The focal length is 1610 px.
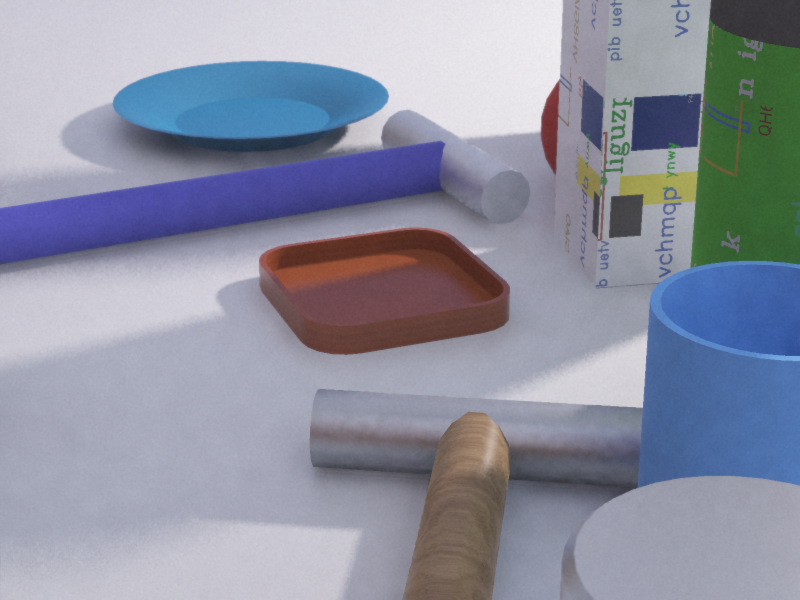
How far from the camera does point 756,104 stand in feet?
1.62

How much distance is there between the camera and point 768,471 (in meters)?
0.44

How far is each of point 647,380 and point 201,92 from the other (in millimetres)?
536

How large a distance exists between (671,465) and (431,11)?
2.481 feet

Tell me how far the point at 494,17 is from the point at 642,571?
3.001 feet

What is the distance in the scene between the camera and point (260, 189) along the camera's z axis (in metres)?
0.75

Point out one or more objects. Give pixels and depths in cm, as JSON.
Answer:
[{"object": "hammer", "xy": [471, 466], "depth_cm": 50.1}]

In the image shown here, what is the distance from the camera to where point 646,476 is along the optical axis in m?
0.47

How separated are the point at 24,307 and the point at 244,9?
1.772ft

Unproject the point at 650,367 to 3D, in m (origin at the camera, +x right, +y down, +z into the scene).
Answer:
(0.071, 0.019, 0.459)

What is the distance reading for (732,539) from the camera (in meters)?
0.28

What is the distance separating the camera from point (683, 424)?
0.45 meters

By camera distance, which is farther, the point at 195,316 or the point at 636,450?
the point at 195,316

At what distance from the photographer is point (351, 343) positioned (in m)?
0.63

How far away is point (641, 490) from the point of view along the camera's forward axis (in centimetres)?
29.1

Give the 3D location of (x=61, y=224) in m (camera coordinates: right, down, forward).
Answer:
(-0.150, -0.034, 0.716)

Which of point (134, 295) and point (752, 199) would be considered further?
point (134, 295)

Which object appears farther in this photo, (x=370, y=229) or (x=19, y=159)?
(x=19, y=159)
